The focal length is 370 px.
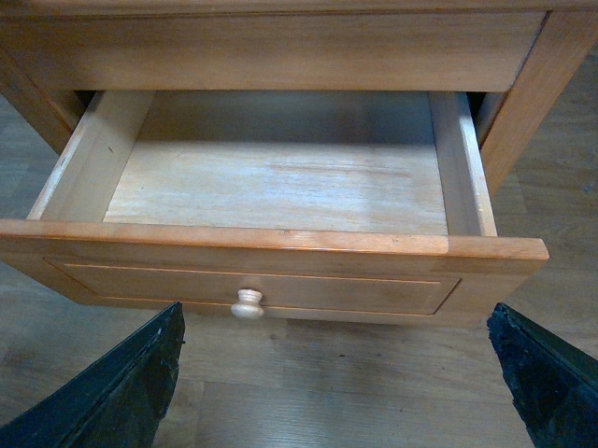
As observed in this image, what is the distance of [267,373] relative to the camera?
0.56m

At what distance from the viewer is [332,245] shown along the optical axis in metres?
0.22

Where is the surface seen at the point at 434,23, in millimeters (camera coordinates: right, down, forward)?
(84, -129, 232)

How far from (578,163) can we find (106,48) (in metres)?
0.83

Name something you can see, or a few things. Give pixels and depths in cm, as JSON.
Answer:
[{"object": "open wooden drawer", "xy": [262, 241], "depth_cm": 22.2}]

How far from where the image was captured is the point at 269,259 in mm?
234

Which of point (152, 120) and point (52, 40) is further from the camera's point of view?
point (152, 120)

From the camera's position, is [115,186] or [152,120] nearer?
[115,186]

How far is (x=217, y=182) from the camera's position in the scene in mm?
380

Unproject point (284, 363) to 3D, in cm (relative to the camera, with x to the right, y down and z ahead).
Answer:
(-2.3, 20.8, 57.1)

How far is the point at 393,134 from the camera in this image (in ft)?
1.31

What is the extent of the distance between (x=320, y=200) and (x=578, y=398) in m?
0.30

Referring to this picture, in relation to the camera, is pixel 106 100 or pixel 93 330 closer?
pixel 106 100

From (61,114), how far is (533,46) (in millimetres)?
378

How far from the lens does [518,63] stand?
0.25 metres

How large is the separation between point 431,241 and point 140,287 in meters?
0.22

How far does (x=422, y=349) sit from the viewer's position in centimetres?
56.8

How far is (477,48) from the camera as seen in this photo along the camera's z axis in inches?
9.57
